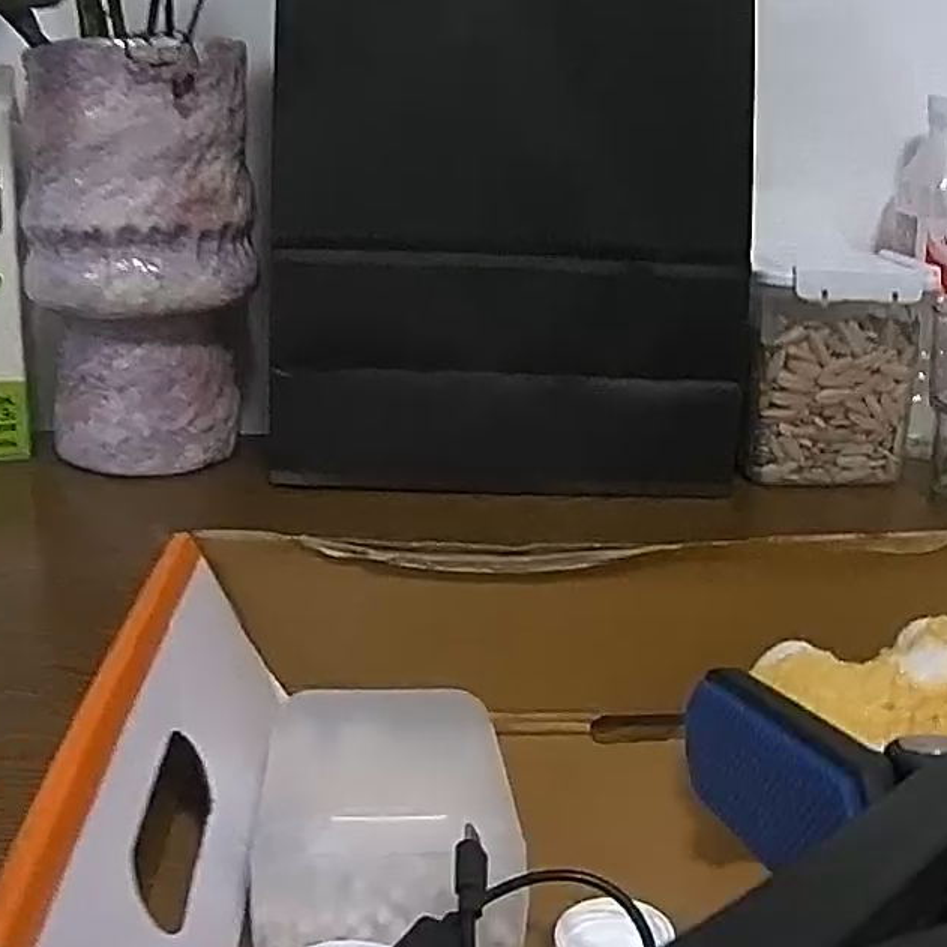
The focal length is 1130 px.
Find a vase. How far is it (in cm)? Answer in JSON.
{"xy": [135, 132], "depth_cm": 56.8}
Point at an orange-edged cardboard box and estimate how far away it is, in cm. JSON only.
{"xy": [586, 655], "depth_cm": 35.8}
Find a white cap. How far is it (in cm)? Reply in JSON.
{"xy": [595, 946], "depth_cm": 24.8}
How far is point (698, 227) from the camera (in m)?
0.560
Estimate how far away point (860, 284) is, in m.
0.556
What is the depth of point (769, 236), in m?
0.668
